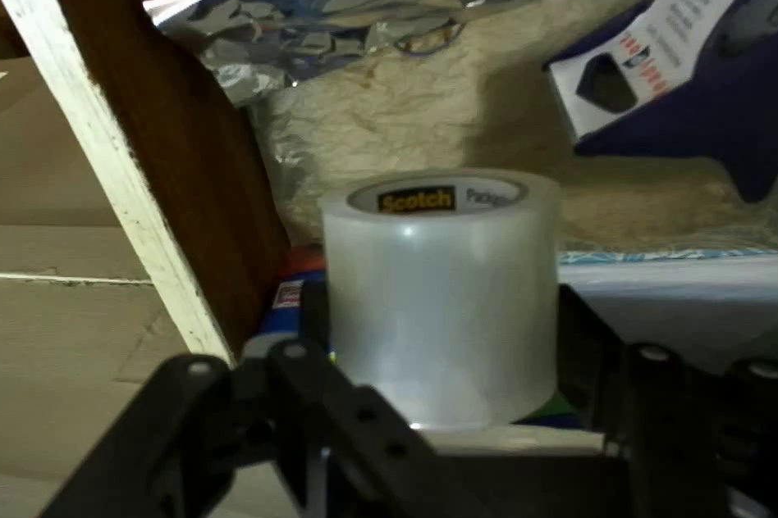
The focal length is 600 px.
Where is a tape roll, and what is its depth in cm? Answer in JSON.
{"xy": [441, 300], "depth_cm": 13.3}
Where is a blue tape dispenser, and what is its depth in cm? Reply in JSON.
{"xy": [679, 129], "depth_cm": 16.7}
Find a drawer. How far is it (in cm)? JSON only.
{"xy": [105, 139], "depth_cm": 20.2}
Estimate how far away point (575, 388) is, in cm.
14.2
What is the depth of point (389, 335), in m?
0.139
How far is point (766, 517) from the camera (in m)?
0.110
